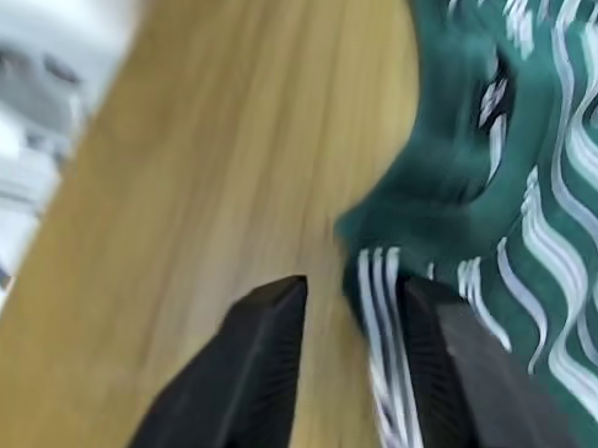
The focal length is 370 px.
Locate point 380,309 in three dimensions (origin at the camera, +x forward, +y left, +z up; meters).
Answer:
(0.108, -0.024, -0.026)

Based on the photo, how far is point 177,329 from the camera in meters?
0.115

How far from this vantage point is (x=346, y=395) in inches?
4.48

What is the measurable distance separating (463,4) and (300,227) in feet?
0.474

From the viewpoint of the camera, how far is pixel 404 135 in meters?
0.157

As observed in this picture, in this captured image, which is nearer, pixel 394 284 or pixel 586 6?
pixel 394 284

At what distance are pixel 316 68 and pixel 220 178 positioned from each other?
0.064 metres

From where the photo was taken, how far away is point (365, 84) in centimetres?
16.4

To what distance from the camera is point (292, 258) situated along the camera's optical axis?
0.428 ft

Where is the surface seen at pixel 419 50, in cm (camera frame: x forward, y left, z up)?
(17.7, -5.5, 7.9)

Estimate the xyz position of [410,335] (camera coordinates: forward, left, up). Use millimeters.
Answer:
(85, -27, -26)

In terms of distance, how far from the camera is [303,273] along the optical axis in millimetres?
129

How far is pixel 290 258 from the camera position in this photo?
13.0cm

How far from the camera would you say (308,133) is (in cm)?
14.8

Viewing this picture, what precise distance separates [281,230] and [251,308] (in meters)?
0.054

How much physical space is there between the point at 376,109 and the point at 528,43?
0.088 m

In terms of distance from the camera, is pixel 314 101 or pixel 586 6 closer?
pixel 314 101

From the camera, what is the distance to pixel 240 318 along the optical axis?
3.09 inches

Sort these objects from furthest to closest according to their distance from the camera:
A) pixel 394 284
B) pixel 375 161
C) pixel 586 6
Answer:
pixel 586 6
pixel 375 161
pixel 394 284

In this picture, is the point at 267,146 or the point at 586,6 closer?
the point at 267,146

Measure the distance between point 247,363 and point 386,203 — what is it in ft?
0.308

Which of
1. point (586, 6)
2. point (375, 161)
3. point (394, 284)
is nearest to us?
point (394, 284)

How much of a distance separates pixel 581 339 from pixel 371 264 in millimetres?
92
